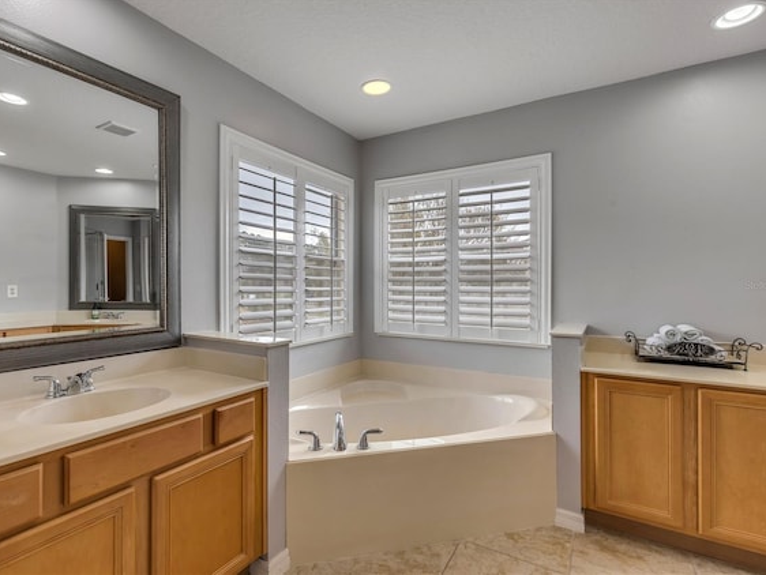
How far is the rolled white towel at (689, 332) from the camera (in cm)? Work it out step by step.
Edges: (677, 331), (703, 331)
True size ≈ 13.4 cm
Apparent size = 703 - 677 = 26 px
Focal length ≈ 410 px
Depth = focal length * true size / apparent size = 410 * 13.4 / 26 = 211.3 cm
